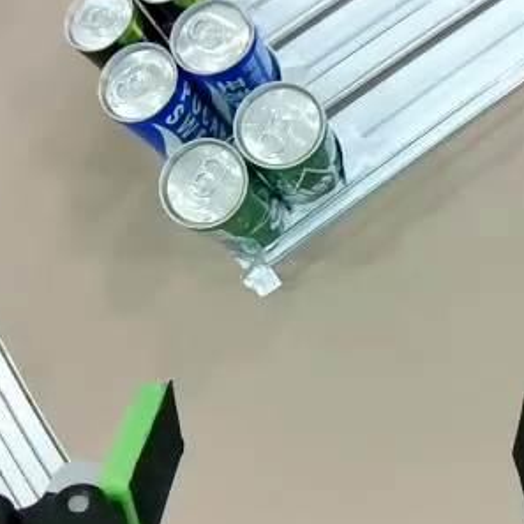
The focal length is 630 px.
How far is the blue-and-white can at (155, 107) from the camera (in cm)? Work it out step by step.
Actual span ≈ 4.5 cm
Edge pixels: (131, 128), (188, 81)
Apparent span = √((188 − 131)² + (128 − 81)²) = 74 px
Distance = focal length × actual span ÷ apparent span = 630 × 4.5 ÷ 74 = 38.3 cm
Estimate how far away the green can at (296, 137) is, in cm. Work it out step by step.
Actual span ≈ 4.8 cm
Edge pixels: (251, 163), (327, 121)
Apparent span = √((327 − 251)² + (163 − 121)²) = 87 px
Distance = focal length × actual span ÷ apparent span = 630 × 4.8 ÷ 87 = 34.8 cm
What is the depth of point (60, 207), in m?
0.51
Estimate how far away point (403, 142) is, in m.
0.48
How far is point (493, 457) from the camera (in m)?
0.44
